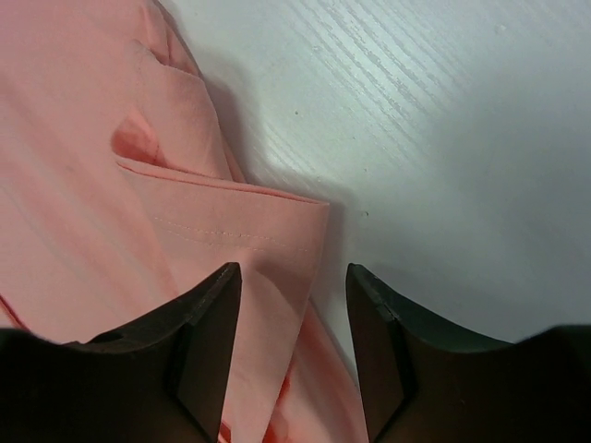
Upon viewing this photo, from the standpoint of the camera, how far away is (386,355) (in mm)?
83

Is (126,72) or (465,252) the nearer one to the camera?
(465,252)

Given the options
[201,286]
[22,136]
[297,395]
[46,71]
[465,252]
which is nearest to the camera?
[201,286]

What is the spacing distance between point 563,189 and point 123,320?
0.243 metres

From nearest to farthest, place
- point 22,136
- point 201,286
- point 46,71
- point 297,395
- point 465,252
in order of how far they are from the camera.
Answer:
point 201,286 → point 465,252 → point 297,395 → point 46,71 → point 22,136

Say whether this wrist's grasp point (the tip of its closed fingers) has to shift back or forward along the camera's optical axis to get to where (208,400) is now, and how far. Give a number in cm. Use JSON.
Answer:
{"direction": "back", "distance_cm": 5.1}

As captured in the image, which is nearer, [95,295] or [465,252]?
[465,252]

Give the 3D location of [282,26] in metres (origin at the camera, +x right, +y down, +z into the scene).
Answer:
(-0.004, -0.081, 0.151)

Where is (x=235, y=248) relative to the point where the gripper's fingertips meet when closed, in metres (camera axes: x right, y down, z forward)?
(-0.025, -0.008, 0.015)

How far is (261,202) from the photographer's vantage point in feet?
0.506

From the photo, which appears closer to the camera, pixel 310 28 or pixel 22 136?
pixel 310 28

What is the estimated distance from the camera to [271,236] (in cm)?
15.9

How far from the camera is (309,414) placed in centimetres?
17.5

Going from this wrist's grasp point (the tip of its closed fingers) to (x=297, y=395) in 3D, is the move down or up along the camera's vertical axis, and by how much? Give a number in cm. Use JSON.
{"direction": "down", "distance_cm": 6.3}

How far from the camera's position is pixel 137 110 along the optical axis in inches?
7.05

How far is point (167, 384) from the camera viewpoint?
68 millimetres

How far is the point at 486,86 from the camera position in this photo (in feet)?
0.422

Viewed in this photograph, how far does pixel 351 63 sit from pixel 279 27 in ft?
0.115

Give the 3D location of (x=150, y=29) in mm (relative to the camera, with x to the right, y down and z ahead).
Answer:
(-65, -87, 165)

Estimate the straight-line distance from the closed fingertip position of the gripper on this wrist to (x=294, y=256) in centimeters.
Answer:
1.1

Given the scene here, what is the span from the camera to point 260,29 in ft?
0.507

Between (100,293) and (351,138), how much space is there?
190mm

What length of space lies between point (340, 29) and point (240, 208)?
0.083m

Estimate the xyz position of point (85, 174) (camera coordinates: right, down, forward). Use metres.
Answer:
(-0.123, -0.027, 0.214)

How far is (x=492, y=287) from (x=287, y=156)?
3.99 inches

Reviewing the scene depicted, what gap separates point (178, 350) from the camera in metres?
0.075

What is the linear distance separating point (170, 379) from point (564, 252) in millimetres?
140
